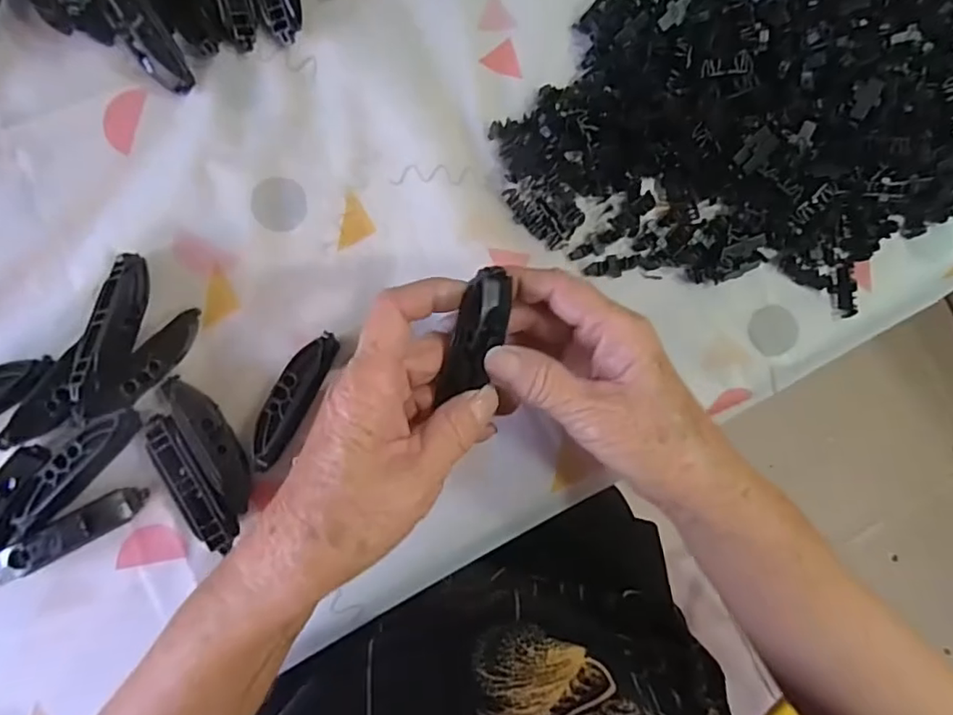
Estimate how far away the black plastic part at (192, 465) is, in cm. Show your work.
Opposite edges: (158, 389), (239, 535)
Physical size ≈ 9.1 cm
Apparent size = sqrt((239 - 158)^2 + (535 - 389)^2) = 167 px
Focal length ≈ 580 px
Distance = focal length * physical size / apparent size = 580 * 9.1 / 167 = 31.6 cm
